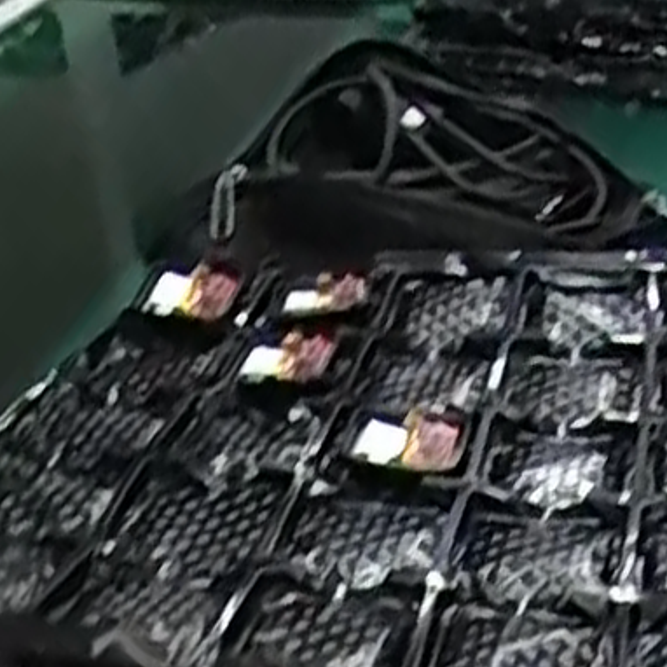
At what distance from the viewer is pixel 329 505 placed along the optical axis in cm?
43.9

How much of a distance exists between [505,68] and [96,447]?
602 mm

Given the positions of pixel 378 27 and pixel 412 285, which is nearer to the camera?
pixel 412 285

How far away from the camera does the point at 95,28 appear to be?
147.6 centimetres

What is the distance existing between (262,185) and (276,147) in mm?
21

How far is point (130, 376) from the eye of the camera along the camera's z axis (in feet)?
1.739

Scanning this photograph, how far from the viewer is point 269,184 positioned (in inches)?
26.56

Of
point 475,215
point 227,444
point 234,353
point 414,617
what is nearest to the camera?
point 414,617

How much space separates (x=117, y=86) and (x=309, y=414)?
112.7 centimetres

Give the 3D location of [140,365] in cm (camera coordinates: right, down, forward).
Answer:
(-7.7, 1.3, 53.9)

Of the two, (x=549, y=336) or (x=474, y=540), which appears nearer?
(x=474, y=540)

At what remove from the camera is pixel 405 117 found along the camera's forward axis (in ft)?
2.225

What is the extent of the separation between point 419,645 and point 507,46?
0.670 metres

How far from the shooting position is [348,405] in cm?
47.9

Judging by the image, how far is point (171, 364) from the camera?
529 mm

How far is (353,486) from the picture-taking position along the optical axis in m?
0.442

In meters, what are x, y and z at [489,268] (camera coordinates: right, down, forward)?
(0.066, -0.028, 0.554)

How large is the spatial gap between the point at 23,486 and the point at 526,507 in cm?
17.2

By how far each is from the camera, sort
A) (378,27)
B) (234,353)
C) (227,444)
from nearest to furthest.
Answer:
1. (227,444)
2. (234,353)
3. (378,27)

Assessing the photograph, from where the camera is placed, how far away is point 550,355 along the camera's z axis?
51.1 cm

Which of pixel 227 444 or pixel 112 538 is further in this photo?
pixel 227 444

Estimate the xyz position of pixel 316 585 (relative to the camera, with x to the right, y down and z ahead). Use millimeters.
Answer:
(-5, 78, 403)
